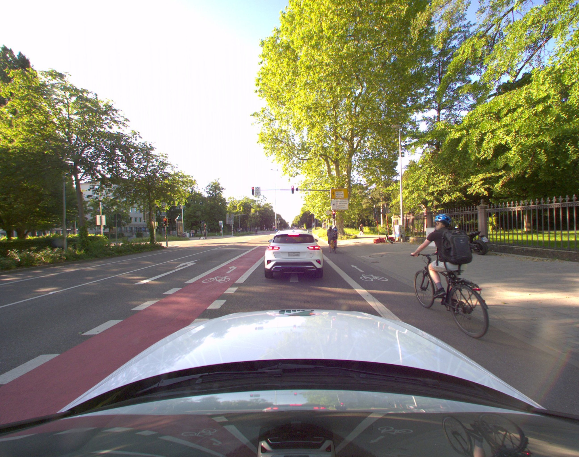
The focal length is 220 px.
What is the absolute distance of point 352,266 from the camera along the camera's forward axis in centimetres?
869

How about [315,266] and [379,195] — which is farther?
[379,195]

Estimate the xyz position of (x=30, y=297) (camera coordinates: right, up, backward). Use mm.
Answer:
(-6304, -1668, -5187)

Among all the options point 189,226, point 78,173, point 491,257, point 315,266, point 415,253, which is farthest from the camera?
point 189,226

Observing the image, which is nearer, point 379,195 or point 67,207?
point 67,207

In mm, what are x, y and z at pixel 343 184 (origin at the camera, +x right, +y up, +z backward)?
(5695, 4797, -24732)

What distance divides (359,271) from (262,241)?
712 inches

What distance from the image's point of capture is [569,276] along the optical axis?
5228mm

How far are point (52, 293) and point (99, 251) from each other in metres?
11.0

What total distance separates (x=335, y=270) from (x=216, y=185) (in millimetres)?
61244

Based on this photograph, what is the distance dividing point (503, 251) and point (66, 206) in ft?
97.5

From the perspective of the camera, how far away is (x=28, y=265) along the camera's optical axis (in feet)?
35.6

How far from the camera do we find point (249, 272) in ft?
24.9

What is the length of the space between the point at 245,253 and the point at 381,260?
8.04m

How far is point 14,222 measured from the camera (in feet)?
58.4

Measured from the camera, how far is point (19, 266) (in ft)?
35.8

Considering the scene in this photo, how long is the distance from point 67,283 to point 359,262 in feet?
33.9

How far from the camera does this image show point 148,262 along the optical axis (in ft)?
35.8

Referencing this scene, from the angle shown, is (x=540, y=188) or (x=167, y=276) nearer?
(x=167, y=276)

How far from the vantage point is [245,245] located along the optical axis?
64.8 ft

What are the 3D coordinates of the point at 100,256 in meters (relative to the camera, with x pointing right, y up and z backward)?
(-12.90, -1.94, -14.49)

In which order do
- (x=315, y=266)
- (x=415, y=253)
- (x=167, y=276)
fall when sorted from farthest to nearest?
(x=167, y=276), (x=315, y=266), (x=415, y=253)

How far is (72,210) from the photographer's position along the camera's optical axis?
21954 millimetres
